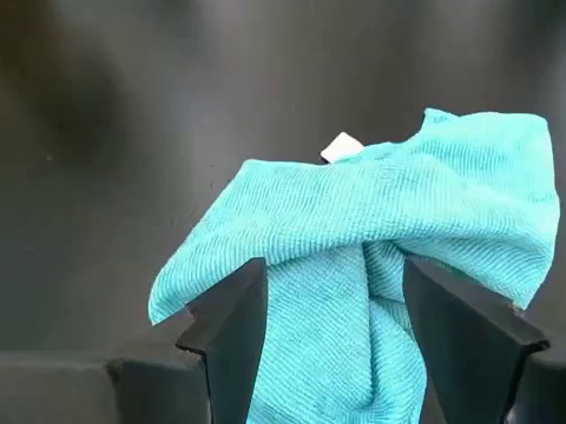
In the wrist camera's image, what's the vertical gap between the small white tag @ (340,148) and the gripper's pointing direction in millimeters? up by 16
Left or right: where is the small white tag @ (340,148) relative to the jaws? right
how far is the small white tag @ (340,148) in front of gripper along the direction its pointing
Use millimeters. Digits only. 126
